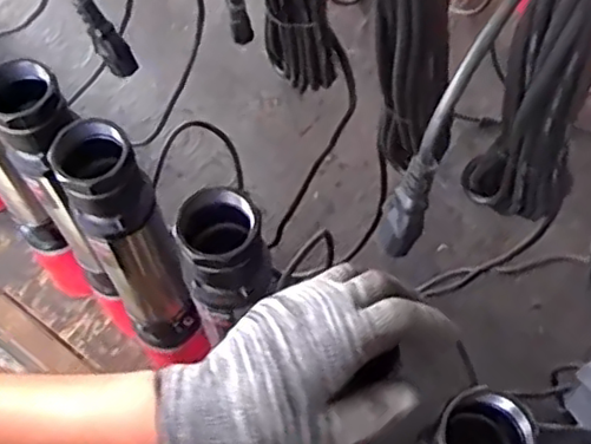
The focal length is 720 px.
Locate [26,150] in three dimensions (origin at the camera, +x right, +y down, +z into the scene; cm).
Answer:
(-20.9, -5.5, 55.6)

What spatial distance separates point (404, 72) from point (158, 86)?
26.06 inches

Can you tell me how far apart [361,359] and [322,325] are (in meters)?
0.028

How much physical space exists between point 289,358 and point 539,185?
256 millimetres

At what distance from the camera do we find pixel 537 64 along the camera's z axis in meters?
0.417

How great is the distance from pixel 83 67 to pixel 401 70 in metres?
0.714

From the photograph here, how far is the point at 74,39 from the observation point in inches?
44.06

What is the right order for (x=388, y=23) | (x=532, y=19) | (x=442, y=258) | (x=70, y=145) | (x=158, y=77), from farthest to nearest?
(x=158, y=77) → (x=442, y=258) → (x=70, y=145) → (x=388, y=23) → (x=532, y=19)

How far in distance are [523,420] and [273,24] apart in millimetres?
358

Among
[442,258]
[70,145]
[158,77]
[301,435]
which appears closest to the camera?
[301,435]

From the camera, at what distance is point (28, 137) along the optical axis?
1.793 feet

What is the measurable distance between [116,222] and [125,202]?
2.6 cm

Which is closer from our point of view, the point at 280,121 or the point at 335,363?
the point at 335,363

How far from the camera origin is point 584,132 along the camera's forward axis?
40.09 inches

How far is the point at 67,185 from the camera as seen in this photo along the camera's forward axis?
1.592ft

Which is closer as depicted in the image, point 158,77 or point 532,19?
point 532,19

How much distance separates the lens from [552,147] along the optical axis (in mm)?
486

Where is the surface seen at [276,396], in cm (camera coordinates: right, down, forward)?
(-1.0, 9.0, 37.4)

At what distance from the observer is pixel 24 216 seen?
0.743m

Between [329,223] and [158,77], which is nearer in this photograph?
[329,223]

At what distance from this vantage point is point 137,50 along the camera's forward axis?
3.533ft

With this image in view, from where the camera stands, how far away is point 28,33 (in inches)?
42.48

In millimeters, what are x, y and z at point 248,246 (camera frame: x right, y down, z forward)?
(-30, 15, 457)
